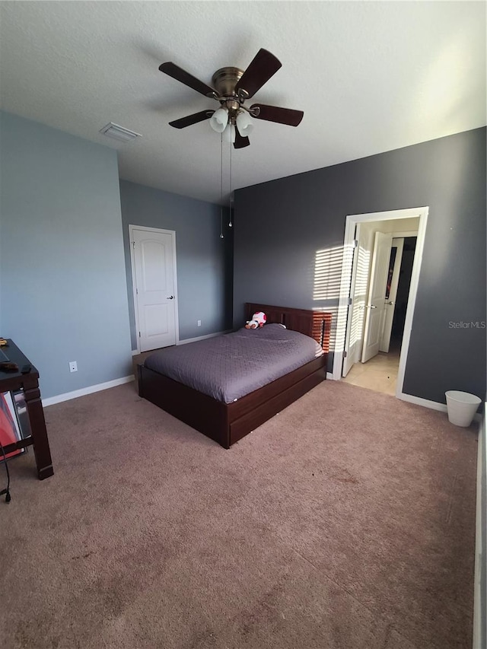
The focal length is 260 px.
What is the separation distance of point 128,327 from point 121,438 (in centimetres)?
144

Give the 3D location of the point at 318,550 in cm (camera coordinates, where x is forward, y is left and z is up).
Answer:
(138, -39, -119)

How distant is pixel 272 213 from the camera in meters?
3.87

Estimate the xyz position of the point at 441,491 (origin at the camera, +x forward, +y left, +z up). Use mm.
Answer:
(1759, -1323, -1112)

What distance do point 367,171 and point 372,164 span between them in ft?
0.25

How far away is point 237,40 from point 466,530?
3085mm

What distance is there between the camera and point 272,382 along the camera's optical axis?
251 centimetres

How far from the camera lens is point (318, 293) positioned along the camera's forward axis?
3.56 m

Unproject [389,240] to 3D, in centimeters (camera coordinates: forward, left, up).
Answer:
(409, -226, 131)

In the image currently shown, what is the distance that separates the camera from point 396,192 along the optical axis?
278 cm

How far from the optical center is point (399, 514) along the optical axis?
1586 millimetres

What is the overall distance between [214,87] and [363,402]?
316 cm

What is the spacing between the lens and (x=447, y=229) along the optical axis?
8.29 ft

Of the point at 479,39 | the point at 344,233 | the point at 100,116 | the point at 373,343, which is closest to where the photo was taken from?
the point at 479,39

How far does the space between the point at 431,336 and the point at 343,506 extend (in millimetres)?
1996

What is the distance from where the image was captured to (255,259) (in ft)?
13.7

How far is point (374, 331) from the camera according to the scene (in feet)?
14.0

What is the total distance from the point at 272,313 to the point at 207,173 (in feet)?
6.96

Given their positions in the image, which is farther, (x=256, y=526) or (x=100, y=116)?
(x=100, y=116)

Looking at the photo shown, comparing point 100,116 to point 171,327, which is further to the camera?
point 171,327

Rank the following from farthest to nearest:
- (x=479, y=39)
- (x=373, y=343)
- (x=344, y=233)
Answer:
(x=373, y=343), (x=344, y=233), (x=479, y=39)

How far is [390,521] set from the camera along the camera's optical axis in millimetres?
1542
